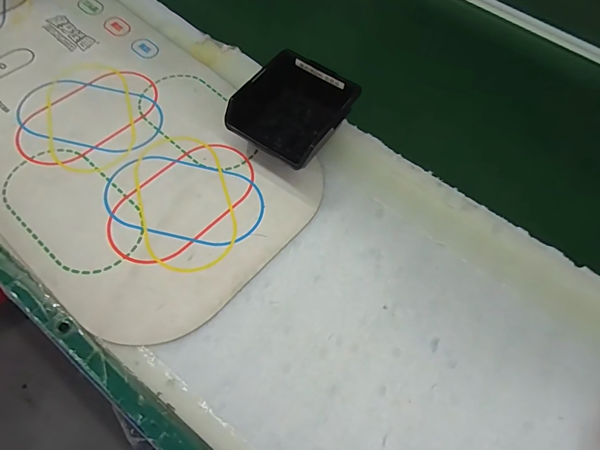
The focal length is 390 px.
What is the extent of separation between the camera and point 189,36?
0.588 m

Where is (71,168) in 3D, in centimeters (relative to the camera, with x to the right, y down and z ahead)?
(-27.8, -6.9, 47.0)

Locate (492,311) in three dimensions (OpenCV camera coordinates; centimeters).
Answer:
(21.4, 9.7, 43.0)

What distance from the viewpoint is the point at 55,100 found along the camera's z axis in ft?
1.681

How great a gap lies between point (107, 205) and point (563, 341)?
21.12 inches

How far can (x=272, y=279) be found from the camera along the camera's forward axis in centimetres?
42.5

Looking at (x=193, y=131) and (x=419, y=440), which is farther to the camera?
(x=193, y=131)

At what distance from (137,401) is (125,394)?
0.014 meters

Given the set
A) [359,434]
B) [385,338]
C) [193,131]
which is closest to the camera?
[359,434]

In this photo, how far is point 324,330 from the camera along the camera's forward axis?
1.328 ft

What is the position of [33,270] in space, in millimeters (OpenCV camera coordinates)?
(-280, 48, 407)

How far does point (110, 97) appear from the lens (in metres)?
0.522

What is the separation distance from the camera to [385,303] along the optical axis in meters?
0.422

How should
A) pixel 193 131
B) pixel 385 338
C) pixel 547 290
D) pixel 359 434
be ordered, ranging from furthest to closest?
pixel 193 131 > pixel 547 290 > pixel 385 338 > pixel 359 434

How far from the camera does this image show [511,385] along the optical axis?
0.395m

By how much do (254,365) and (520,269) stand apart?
0.323 metres

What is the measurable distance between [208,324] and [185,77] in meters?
0.355

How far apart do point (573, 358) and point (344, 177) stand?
0.325m

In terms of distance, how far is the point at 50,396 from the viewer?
1.002 metres

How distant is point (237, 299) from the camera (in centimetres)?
40.9

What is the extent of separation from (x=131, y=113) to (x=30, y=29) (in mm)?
239

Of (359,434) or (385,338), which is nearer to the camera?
(359,434)
